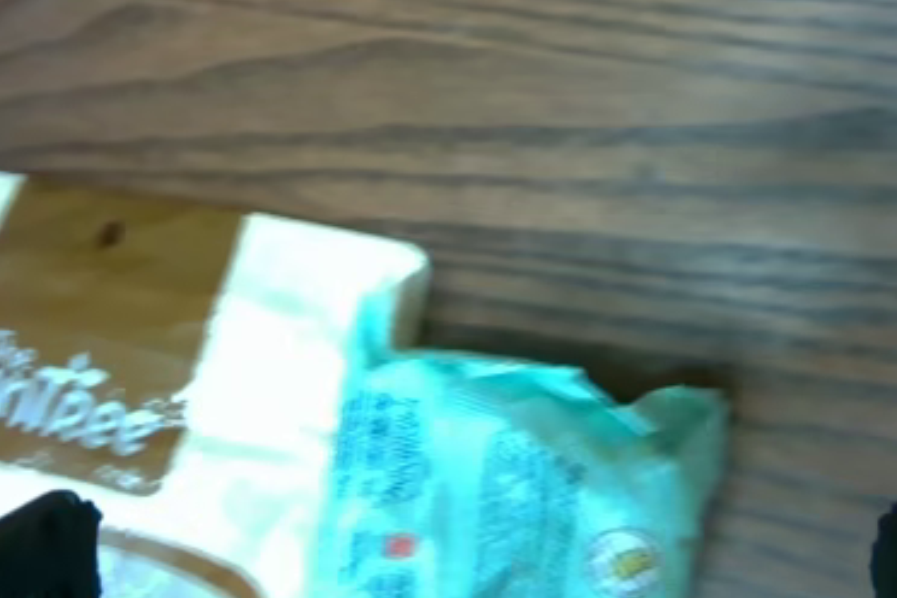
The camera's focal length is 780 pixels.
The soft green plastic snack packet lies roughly 4 centimeters from the fingertips.
